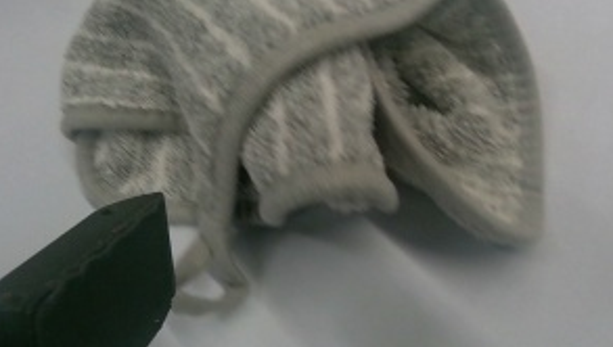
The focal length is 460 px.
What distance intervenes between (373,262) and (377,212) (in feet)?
0.063

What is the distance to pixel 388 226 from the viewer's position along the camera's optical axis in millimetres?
159

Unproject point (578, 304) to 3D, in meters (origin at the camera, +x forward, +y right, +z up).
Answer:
(0.137, 0.087, -0.042)

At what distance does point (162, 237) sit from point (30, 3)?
226 millimetres

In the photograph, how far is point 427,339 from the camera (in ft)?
0.449

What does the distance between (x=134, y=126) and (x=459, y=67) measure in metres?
0.120

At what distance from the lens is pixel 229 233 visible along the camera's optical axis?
0.154 m

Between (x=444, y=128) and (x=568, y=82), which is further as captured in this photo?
(x=568, y=82)

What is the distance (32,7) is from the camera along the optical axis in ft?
0.815

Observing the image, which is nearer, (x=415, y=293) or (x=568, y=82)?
(x=415, y=293)

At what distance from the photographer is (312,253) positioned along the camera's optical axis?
0.157 meters

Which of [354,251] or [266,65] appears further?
[354,251]

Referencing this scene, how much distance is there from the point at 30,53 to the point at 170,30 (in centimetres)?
11.8

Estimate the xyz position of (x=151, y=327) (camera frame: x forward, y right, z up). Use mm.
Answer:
(80, -26, -26)

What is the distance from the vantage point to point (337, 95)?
125mm

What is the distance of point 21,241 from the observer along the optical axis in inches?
6.79

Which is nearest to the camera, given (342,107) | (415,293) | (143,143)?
(342,107)

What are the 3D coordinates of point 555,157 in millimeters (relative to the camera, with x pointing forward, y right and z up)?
(167, 96, 6)

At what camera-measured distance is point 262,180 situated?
0.418ft

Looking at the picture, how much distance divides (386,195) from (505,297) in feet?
0.186

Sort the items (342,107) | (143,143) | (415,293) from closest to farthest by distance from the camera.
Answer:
(342,107) → (415,293) → (143,143)

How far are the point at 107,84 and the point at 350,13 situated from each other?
10.0cm

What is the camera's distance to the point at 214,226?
0.149m
